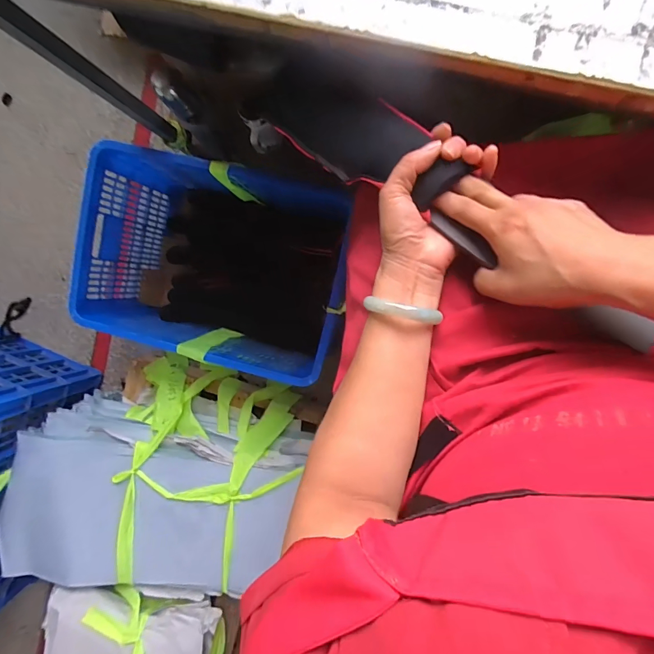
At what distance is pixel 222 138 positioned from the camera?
83.5 cm

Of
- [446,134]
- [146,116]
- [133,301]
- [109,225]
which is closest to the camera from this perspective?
[446,134]

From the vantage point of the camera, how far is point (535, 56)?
0.300 metres

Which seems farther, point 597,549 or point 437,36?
point 437,36

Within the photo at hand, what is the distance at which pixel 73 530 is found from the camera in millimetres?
1046

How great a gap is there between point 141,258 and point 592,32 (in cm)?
105.0

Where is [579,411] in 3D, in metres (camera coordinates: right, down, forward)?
(0.171, 0.057, 0.255)

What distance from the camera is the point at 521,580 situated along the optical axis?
0.154 meters

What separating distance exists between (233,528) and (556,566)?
88.5cm

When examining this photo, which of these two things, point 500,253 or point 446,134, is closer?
point 500,253

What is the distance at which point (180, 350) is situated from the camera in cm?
84.5

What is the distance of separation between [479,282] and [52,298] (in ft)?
4.335

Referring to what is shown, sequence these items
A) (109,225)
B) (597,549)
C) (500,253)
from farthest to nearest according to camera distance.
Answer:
(109,225) > (500,253) > (597,549)

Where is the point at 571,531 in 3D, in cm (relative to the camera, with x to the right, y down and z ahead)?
(10.3, 8.6, 15.9)

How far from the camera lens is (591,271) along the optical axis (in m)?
0.249

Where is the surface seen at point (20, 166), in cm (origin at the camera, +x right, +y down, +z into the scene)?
(-93.0, -48.8, 114.8)

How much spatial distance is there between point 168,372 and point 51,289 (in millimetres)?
557

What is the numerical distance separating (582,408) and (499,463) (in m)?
0.068

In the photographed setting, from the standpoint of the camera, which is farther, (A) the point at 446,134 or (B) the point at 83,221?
(B) the point at 83,221

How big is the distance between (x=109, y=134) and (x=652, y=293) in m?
1.403

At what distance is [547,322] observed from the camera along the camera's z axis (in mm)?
337

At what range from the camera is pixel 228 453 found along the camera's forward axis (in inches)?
35.89

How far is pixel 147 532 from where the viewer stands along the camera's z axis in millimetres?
951
